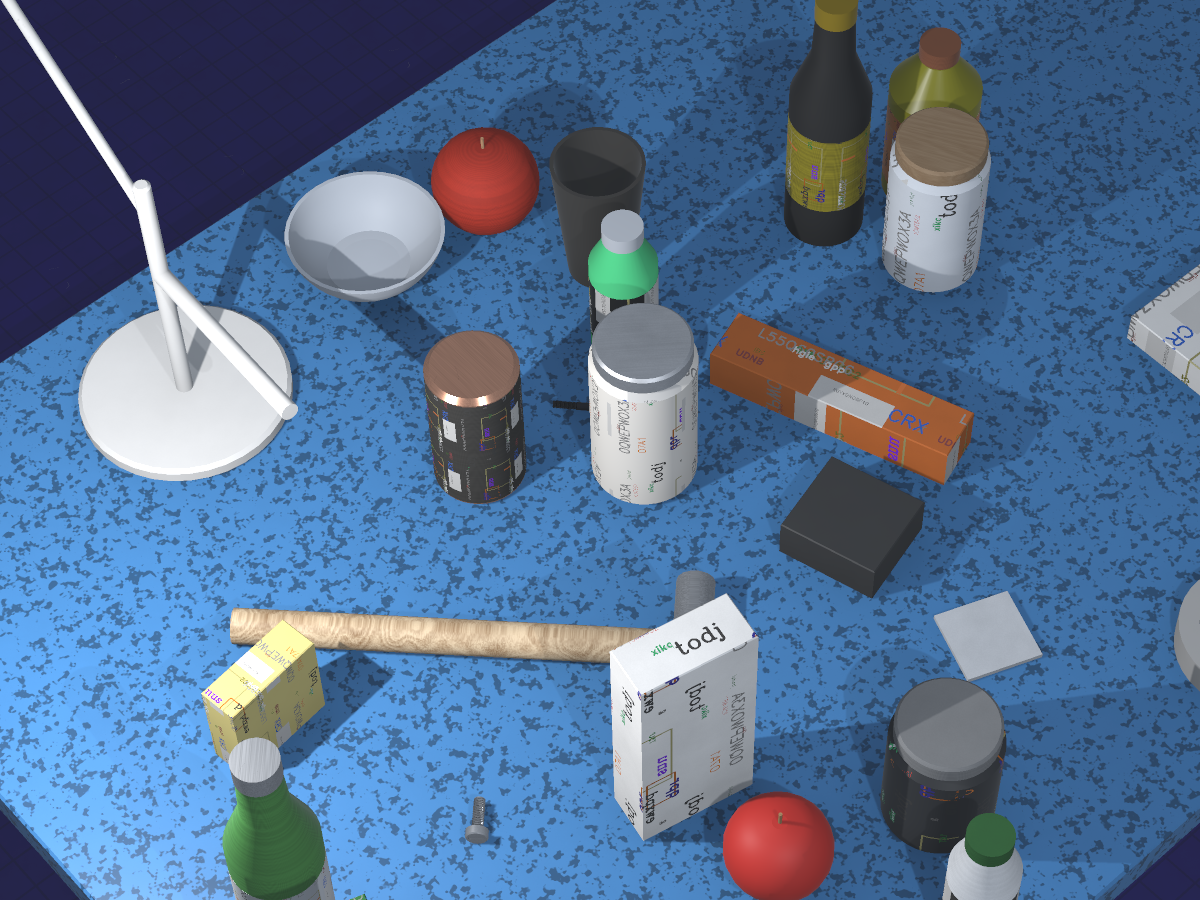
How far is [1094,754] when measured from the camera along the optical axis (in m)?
1.978

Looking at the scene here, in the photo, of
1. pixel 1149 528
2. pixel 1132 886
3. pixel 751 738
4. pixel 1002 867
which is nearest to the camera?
pixel 1002 867

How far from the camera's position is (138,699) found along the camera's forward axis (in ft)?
6.620

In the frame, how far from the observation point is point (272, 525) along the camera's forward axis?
210.0cm

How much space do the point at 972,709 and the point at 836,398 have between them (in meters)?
0.316

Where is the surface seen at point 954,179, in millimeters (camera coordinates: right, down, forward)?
(251, -191, 2109)

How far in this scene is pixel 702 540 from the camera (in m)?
2.086

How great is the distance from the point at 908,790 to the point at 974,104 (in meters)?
0.560

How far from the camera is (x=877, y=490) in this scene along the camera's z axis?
2.067m

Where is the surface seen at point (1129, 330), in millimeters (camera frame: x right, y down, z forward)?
(386, -87, 2175)

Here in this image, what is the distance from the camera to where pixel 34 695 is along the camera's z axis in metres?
2.021

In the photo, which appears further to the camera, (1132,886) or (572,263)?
(1132,886)

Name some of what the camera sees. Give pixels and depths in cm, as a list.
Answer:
- box [265,692]: 193.4 cm
- bolt [477,825]: 193.8 cm

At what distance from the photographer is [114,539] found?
209.6cm

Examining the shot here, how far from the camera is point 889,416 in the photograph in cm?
210.1

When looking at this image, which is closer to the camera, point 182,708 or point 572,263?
point 182,708

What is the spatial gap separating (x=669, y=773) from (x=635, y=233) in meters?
0.406

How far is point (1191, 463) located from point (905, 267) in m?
0.254
